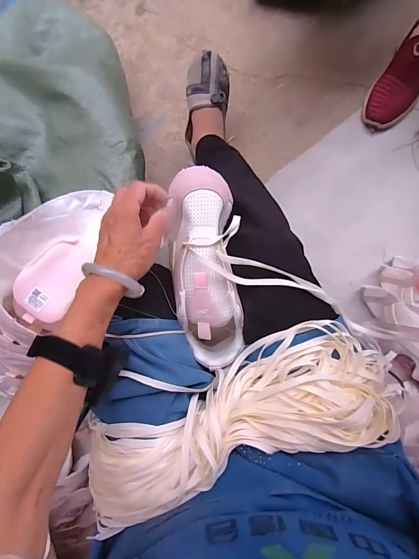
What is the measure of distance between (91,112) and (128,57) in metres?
0.29

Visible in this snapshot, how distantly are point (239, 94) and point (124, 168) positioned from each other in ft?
1.23

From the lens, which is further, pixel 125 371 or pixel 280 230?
pixel 280 230

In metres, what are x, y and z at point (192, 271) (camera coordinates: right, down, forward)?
(-0.023, -0.007, 0.395)

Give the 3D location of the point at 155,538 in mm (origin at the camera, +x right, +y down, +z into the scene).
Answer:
(-55, 265, 306)

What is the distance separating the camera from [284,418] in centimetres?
35.5

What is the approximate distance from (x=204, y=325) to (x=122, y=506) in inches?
8.95

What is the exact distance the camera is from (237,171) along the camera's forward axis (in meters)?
0.60

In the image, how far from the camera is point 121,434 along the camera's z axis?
0.37m

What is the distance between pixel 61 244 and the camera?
1.450 ft

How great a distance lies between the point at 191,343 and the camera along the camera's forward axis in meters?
0.43

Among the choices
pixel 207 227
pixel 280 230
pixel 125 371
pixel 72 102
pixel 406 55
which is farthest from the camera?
pixel 406 55

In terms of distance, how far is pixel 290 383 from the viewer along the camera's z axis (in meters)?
0.36

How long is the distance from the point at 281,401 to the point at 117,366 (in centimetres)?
18.8

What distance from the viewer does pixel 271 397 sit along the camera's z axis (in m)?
0.37

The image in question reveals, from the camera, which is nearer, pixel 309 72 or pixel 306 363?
pixel 306 363

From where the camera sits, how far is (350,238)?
0.78 meters

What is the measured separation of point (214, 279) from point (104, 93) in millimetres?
453

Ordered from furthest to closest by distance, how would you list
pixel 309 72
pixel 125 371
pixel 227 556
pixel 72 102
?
pixel 309 72 → pixel 72 102 → pixel 125 371 → pixel 227 556

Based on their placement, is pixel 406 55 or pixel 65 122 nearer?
pixel 65 122

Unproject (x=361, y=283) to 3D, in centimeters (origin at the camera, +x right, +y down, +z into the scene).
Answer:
(32.7, 1.5, 75.5)

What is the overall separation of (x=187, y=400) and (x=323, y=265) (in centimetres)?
51.0

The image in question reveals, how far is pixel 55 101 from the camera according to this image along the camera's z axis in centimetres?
62.1
